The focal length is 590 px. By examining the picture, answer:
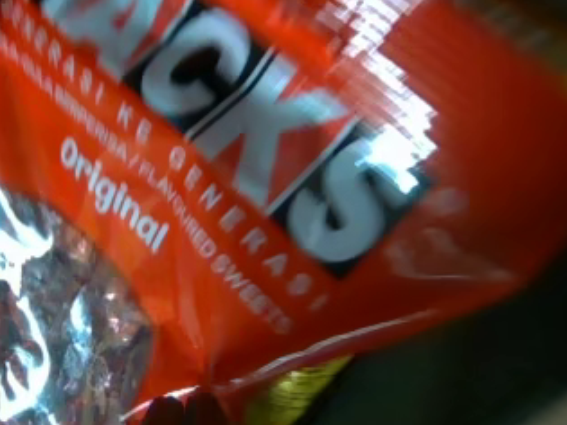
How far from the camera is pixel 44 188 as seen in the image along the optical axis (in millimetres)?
115

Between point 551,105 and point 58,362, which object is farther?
point 58,362

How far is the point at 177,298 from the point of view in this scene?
0.346ft

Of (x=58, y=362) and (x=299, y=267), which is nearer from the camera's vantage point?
(x=299, y=267)

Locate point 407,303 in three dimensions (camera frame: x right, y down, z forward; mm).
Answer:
(19, 14, 97)

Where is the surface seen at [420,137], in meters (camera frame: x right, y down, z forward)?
(0.020, -0.011, 0.095)

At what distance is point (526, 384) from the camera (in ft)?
0.297

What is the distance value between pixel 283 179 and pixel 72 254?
0.049 m

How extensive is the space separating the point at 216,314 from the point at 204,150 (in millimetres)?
29

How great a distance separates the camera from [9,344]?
0.426ft

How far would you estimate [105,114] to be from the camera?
10.4cm

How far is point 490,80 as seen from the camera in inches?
3.64

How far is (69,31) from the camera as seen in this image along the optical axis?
0.104 m

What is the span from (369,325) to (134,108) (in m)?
0.055

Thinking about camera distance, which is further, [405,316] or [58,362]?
[58,362]

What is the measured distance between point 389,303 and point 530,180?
0.089 ft

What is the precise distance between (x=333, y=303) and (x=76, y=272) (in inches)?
2.16

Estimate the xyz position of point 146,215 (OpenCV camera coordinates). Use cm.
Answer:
(-2.5, 0.0, 10.6)

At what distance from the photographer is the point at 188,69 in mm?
101

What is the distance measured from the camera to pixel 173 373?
10.7 cm
